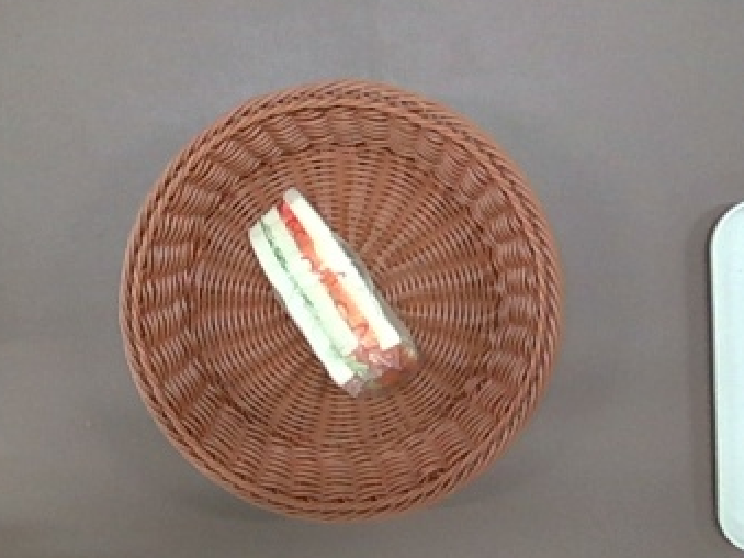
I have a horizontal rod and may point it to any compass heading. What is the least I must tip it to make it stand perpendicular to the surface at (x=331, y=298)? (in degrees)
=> 48 degrees.
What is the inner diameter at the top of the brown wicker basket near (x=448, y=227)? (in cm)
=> 27.2 cm.
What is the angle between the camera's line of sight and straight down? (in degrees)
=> 5 degrees.
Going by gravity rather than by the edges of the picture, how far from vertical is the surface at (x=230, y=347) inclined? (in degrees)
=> 89 degrees.
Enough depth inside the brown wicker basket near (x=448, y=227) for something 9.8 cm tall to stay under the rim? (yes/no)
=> No.
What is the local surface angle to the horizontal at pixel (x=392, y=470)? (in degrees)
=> 48 degrees.
